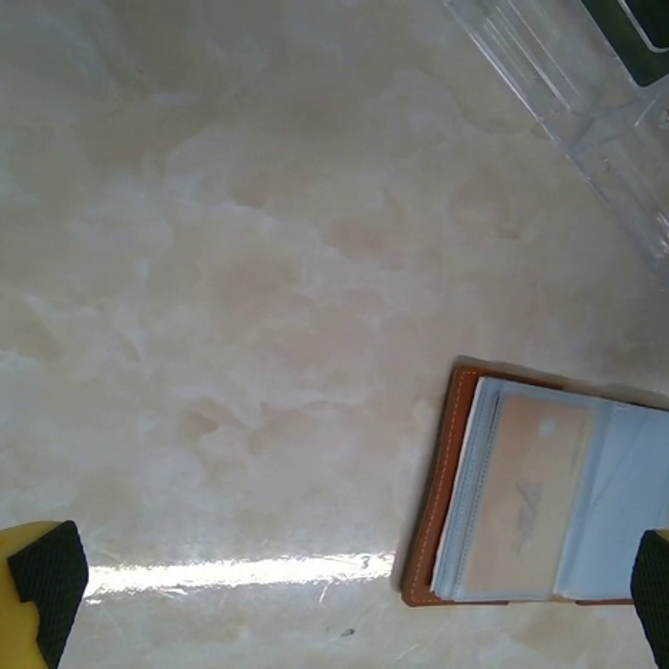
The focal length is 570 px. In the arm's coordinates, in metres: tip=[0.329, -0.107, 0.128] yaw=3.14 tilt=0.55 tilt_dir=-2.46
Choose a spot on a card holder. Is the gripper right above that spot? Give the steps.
Card holder: pixel (557, 502)
Spot straight below the gripper: (217, 411)
Gap right in the image ≈ 0.149 m
Gap up in the image ≈ -0.053 m
Image right, in the arm's axes = (cos(yaw), sin(yaw)) = (cos(3.14), sin(3.14)) = (-1.000, 0.002)
Image up, in the arm's axes = (-sin(yaw), cos(yaw)) = (-0.002, -1.000)
Move = gap right × image right + gap up × image up = 0.149 × (-1.000, 0.002) + (-0.053) × (-0.002, -1.000) = (-0.149, 0.053) m
Target = tip + move = (0.329, -0.107) + (-0.149, 0.053) = (0.180, -0.054) m
Distance to move = √((-0.149)² + 0.053²) = 0.158 m
Lined up (within 0.02 m)? 0.158 ≥ 0.02, so no
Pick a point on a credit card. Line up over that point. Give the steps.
Credit card: pixel (529, 494)
Spot straight below the gripper: (217, 411)
Gap right in the image ≈ 0.132 m
Gap up in the image ≈ -0.047 m
Image right, in the arm's axes = (cos(yaw), sin(yaw)) = (cos(3.14), sin(3.14)) = (-1.000, 0.002)
Image up, in the arm's axes = (-sin(yaw), cos(yaw)) = (-0.002, -1.000)
Move = gap right × image right + gap up × image up = 0.132 × (-1.000, 0.002) + (-0.047) × (-0.002, -1.000) = (-0.132, 0.047) m
Target = tip + move = (0.329, -0.107) + (-0.132, 0.047) = (0.197, -0.060) m
Distance to move = √((-0.132)² + 0.047²) = 0.140 m
Already lined up (within 0.02 m)? 0.140 ≥ 0.02, so no
